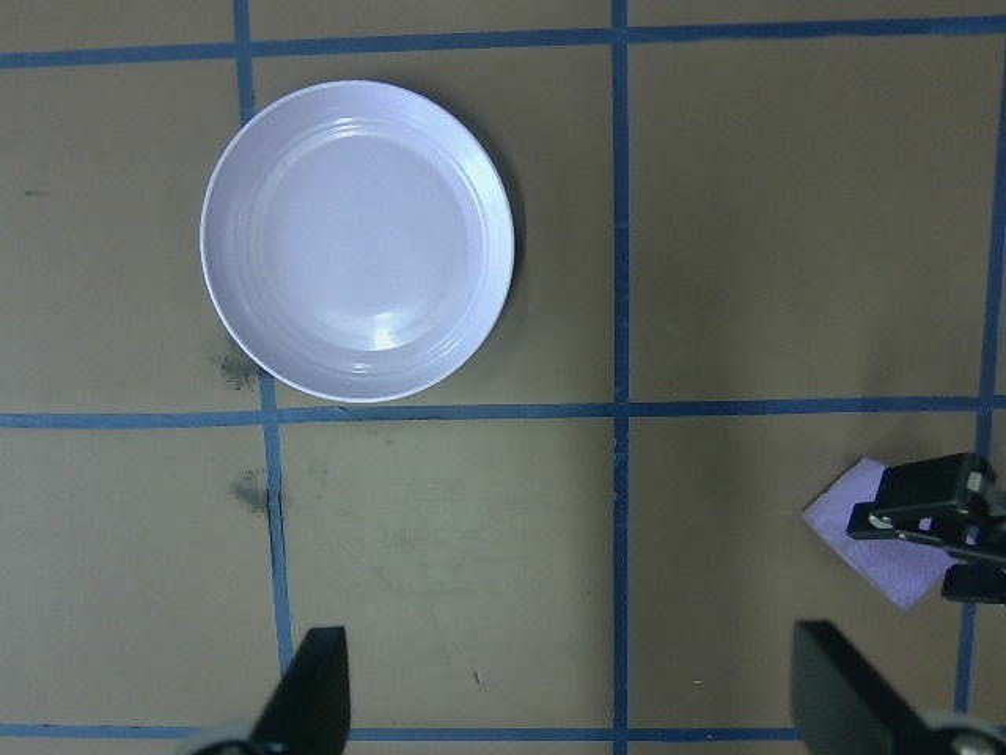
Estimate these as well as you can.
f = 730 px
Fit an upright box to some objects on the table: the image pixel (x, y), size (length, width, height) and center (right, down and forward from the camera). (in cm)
white plate: [357, 239], [19.4, 19.3, 2.4], [-9.3, -8.5, 47.1] cm

